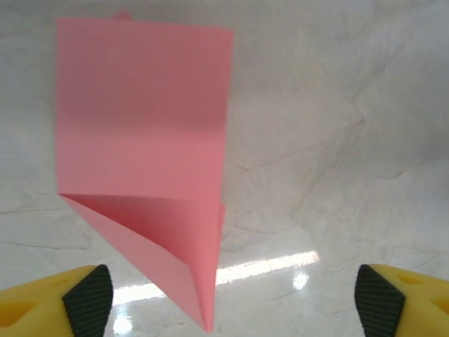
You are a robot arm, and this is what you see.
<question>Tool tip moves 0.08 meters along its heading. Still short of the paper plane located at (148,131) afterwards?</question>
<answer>yep</answer>
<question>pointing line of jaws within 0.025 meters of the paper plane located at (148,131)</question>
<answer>nope</answer>
